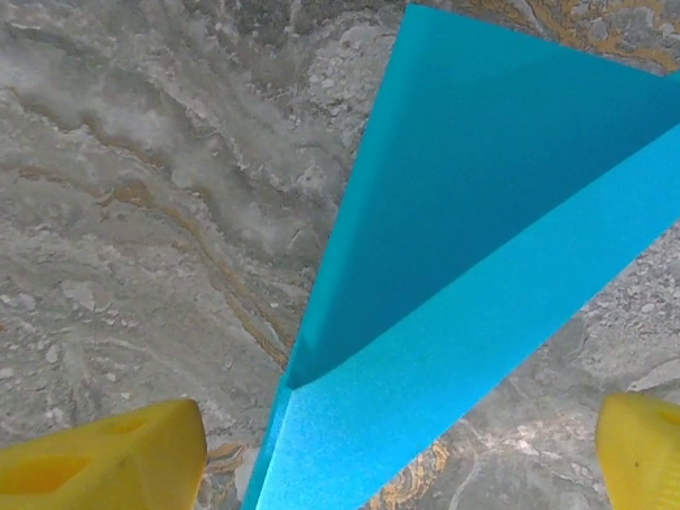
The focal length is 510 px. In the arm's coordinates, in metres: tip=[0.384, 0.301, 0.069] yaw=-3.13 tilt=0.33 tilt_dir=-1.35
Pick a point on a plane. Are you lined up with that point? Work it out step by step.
Plane: pixel (498, 217)
Spot straight below the gripper: (412, 341)
Error right in the image ≈ 0.023 m
Error up in the image ≈ 0.033 m
Image right, in the arm's axes = (cos(yaw), sin(yaw)) = (cos(-3.13), sin(-3.13)) = (-1.000, -0.012)
Image up, in the arm's axes = (-sin(yaw), cos(yaw)) = (0.012, -1.000)
Move = error right × image right + error up × image up = 0.023 × (-1.000, -0.012) + 0.033 × (0.012, -1.000) = (-0.023, -0.033) m
Goal = tip + move = (0.384, 0.301) + (-0.023, -0.033) = (0.361, 0.268) m
Distance to move = √((-0.023)² + (-0.033)²) = 0.040 m
Lined up (within 0.02 m)? 0.040 ≥ 0.02, so no
